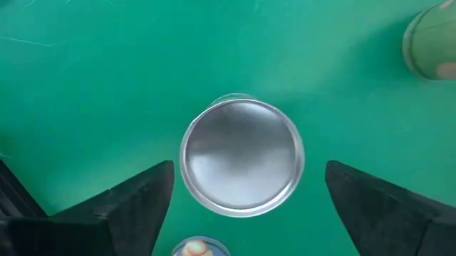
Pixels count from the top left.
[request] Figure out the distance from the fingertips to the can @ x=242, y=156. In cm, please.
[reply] About 1.0 centimeters.
